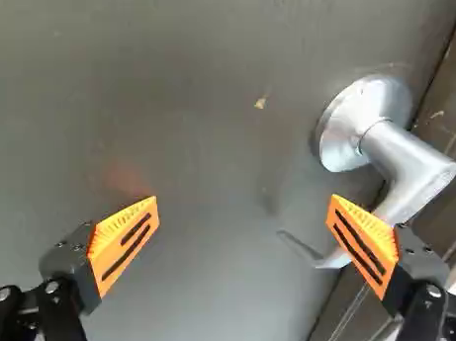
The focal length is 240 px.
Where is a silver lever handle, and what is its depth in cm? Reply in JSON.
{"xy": [359, 129], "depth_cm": 17.6}
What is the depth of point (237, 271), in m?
0.253
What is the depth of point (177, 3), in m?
0.111
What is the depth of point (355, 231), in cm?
14.8
